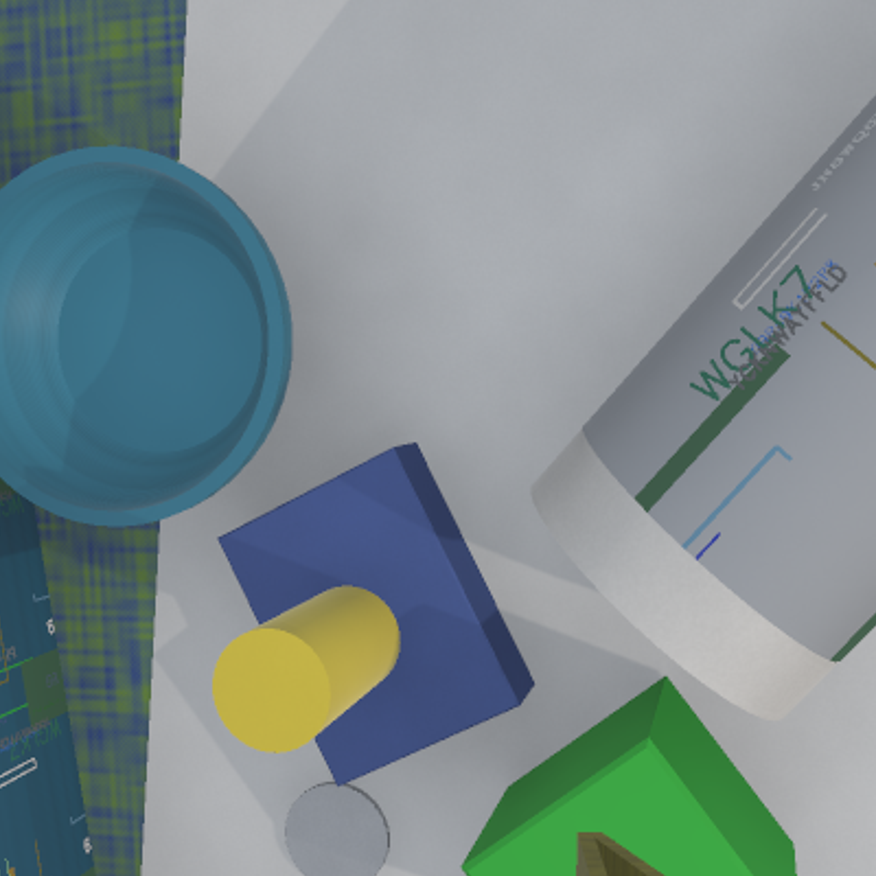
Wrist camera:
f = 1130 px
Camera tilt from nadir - 16 deg
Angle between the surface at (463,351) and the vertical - 90 deg
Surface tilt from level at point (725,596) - 12 deg
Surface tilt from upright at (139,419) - 90 deg
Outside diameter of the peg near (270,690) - 23mm
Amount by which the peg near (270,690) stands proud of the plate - 41mm
